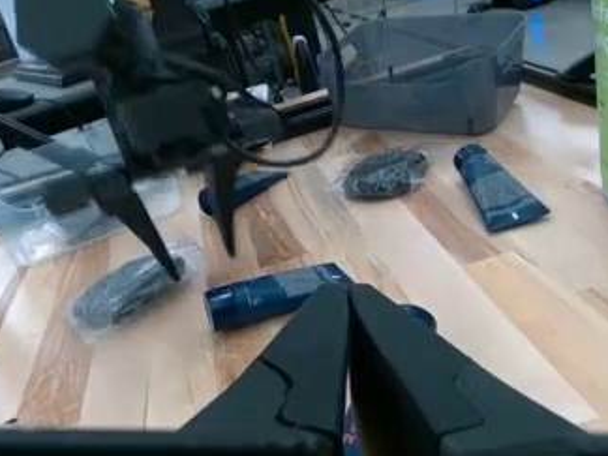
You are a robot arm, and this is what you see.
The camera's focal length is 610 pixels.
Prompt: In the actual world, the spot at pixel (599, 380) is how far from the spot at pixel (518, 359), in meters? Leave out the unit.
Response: 0.041

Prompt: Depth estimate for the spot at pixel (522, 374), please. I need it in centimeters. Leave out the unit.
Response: 32.3

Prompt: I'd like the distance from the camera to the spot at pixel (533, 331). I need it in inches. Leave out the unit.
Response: 13.8

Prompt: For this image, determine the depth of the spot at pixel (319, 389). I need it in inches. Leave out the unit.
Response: 2.7

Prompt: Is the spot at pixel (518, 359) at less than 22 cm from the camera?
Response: no

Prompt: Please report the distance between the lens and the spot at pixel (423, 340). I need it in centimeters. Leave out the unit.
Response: 8.2

